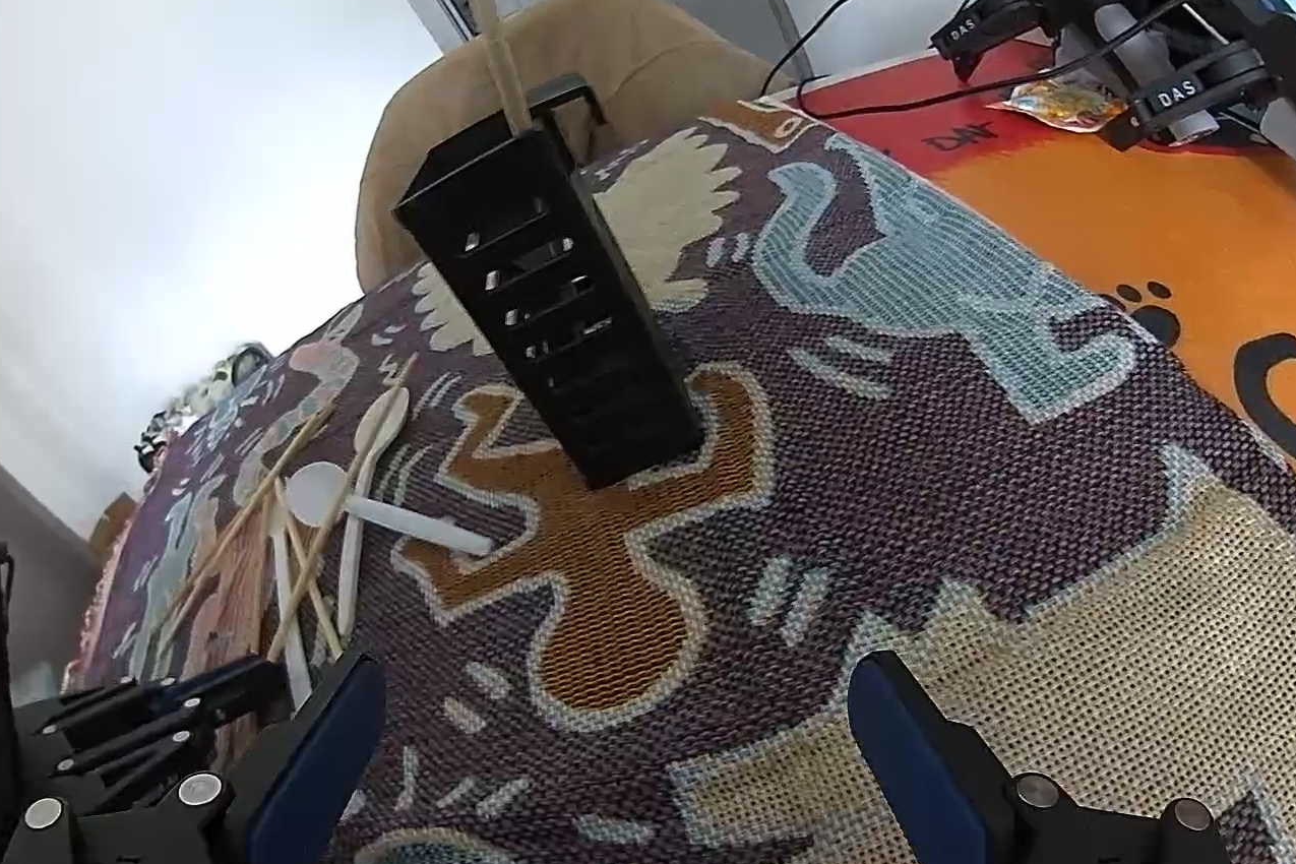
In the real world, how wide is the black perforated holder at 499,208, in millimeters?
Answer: about 47 mm
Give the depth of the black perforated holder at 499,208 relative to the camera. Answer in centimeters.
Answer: about 15.4 cm
